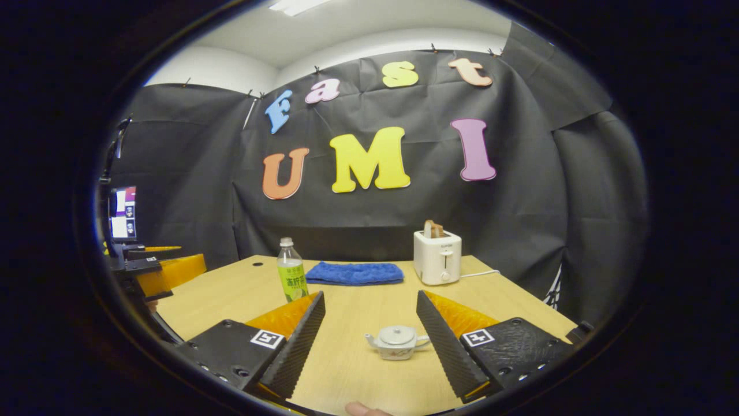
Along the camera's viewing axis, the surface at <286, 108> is 97.8 cm out.
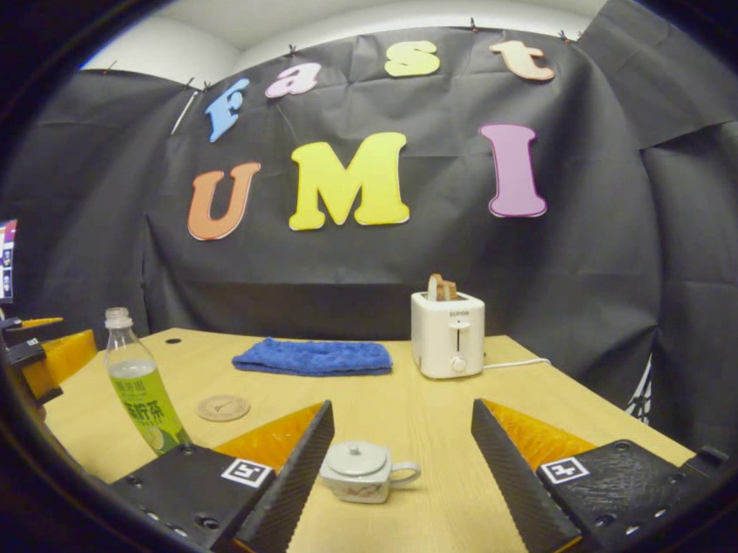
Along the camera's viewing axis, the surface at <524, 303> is 68.5 cm out.
